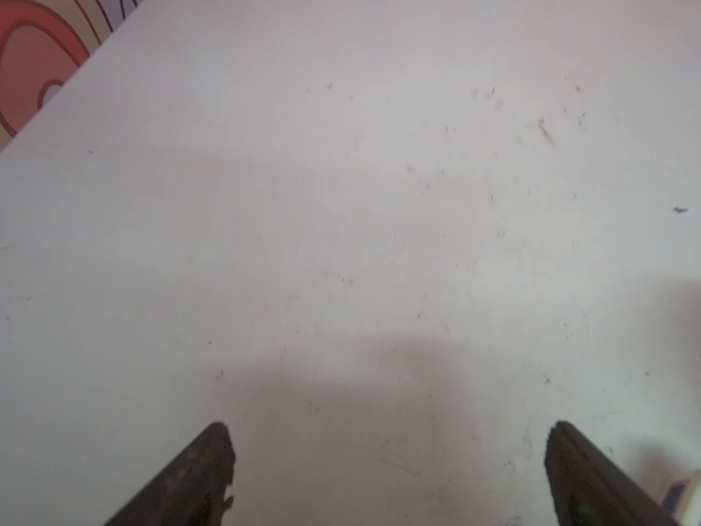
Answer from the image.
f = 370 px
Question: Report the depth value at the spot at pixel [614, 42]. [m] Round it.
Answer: about 0.25 meters

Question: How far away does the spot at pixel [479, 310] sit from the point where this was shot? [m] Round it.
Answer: about 0.16 meters

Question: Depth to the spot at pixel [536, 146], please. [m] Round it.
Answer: about 0.20 meters

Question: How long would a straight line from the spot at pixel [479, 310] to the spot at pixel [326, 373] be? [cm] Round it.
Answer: about 7 centimeters

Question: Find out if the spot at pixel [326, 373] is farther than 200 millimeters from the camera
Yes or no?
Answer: no

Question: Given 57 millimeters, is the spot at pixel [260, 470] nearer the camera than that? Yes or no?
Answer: no

